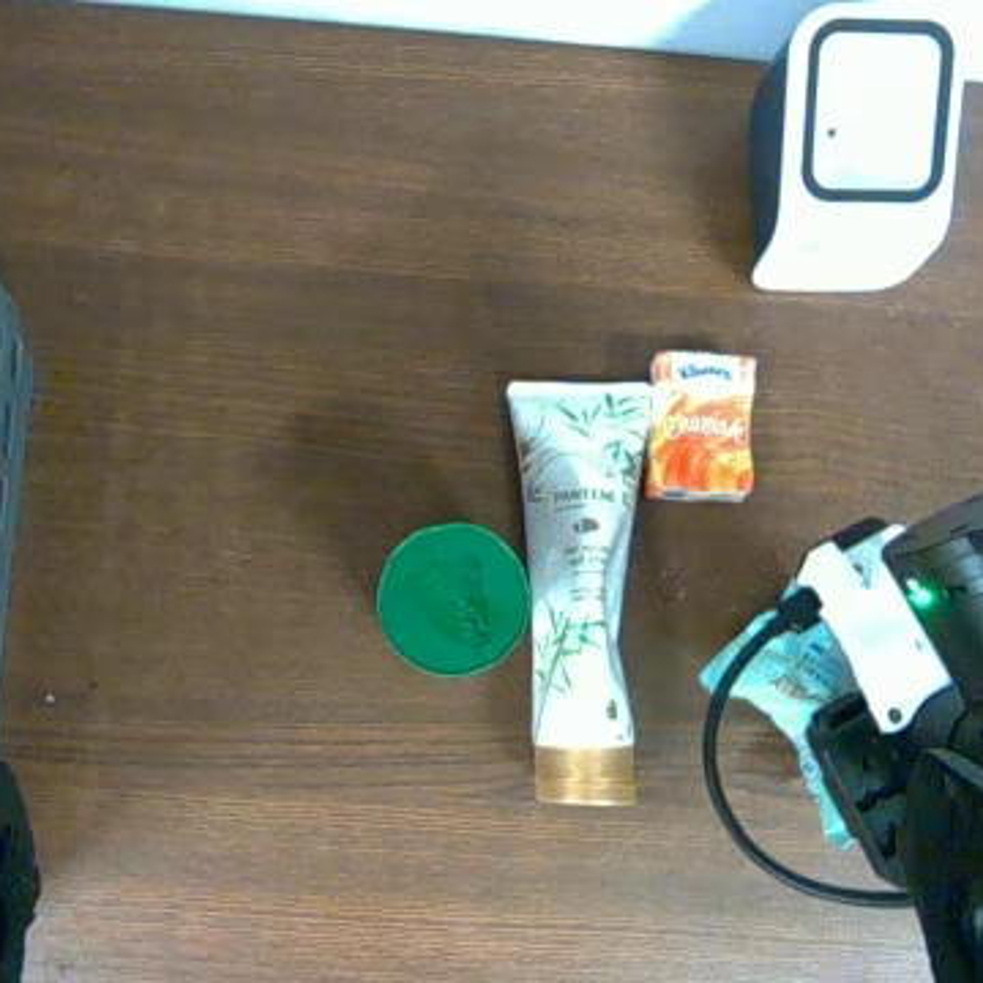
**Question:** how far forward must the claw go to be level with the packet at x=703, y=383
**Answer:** roughly 14.4 inches

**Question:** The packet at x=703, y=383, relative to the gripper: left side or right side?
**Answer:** right

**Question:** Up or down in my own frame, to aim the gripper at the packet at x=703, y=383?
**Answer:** down

